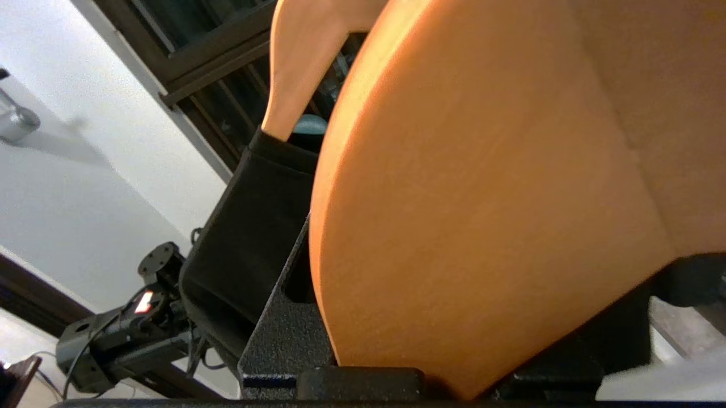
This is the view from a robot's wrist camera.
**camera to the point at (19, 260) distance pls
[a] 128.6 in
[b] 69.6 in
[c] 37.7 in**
[c]

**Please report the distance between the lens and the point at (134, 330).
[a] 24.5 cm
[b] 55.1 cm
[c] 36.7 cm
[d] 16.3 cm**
[b]

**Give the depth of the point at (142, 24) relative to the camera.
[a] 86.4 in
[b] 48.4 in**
[b]

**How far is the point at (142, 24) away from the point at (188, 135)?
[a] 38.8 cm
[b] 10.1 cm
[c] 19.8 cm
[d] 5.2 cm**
[a]

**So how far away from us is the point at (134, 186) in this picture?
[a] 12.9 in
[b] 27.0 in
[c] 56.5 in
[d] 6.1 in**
[c]

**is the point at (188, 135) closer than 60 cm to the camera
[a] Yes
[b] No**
[b]

